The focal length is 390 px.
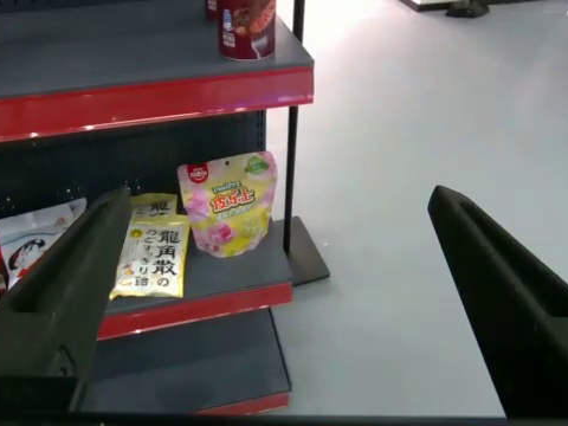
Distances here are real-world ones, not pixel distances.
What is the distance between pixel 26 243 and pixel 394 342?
3.420 feet

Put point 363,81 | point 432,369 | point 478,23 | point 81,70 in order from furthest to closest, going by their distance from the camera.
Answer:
1. point 478,23
2. point 363,81
3. point 432,369
4. point 81,70

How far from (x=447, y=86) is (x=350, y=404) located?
1.913m

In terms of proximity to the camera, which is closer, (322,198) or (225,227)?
(225,227)

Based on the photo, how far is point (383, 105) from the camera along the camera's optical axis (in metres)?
2.157

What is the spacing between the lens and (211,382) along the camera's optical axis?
3.358 feet

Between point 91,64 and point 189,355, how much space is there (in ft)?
2.813

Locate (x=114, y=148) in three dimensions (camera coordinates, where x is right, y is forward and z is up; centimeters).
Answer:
(-34.6, 77.0, 13.1)

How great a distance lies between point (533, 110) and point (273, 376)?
2070 mm

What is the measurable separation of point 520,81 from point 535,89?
0.099m

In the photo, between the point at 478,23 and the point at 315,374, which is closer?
the point at 315,374

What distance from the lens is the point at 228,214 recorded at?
2.304 feet

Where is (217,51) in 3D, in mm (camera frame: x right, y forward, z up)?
(-77, 444, 185)

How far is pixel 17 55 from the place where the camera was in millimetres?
439

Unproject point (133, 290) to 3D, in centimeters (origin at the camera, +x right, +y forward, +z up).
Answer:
(-26.9, 67.6, -13.9)

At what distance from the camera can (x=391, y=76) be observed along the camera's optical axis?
236.1 centimetres

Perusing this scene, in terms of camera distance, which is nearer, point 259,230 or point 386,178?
point 259,230

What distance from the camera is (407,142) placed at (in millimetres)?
1963

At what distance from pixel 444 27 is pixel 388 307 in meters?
2.396

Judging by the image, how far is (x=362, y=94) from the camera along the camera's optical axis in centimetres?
221.6

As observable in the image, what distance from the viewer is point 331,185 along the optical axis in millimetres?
1724

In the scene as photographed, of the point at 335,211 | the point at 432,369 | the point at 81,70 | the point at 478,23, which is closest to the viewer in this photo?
the point at 81,70

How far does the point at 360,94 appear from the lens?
7.266 ft
